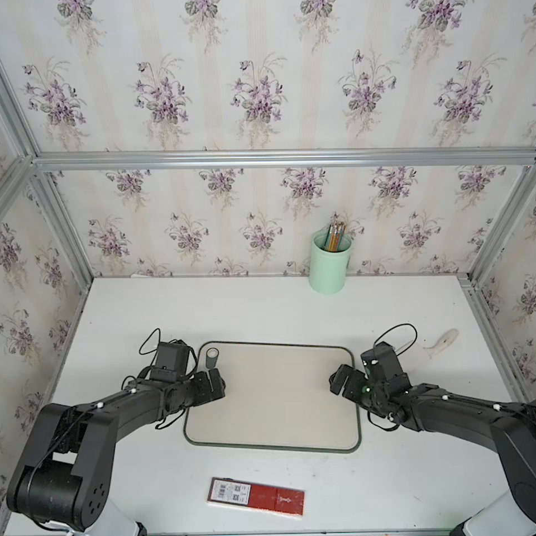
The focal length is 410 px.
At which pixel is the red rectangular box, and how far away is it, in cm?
(275, 498), 81.2 cm
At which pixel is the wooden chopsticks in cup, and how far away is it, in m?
(335, 231), 1.107 m
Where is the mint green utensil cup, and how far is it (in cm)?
(328, 269), 114.0 cm
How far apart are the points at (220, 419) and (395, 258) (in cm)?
71.2
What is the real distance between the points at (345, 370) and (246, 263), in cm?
51.6
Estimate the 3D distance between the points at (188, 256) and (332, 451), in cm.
69.2
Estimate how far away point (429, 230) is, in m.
1.167
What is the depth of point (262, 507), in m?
0.806
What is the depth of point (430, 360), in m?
1.043
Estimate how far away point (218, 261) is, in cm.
122.8
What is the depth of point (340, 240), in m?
1.127
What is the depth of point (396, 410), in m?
0.689
